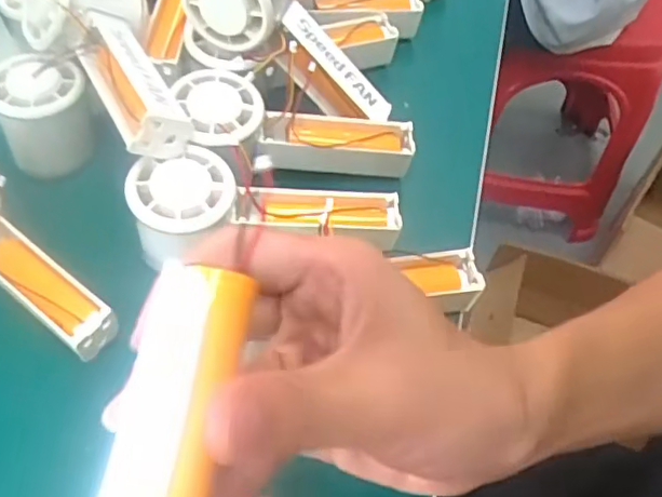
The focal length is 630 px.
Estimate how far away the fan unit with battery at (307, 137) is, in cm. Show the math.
Edges: (172, 90), (413, 157)
Physical span ≈ 15.6 cm
Span in the image = √((413 - 172)² + (157 - 90)²) = 250 px
Depth = focal length · physical span / span in the image = 630 · 15.6 / 250 = 39.3 cm
